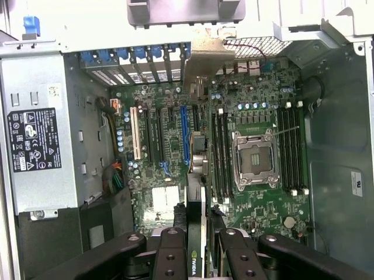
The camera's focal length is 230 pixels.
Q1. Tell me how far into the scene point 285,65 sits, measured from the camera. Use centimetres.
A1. Approximately 36.9 centimetres.

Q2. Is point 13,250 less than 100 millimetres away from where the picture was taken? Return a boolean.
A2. False

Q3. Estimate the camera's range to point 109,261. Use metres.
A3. Looks like 0.086 metres.

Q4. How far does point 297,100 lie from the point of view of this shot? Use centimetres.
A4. 39.2 centimetres from the camera.

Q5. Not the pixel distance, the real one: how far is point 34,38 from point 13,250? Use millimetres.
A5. roughly 225 millimetres

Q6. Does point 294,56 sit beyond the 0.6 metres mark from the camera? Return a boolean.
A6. False

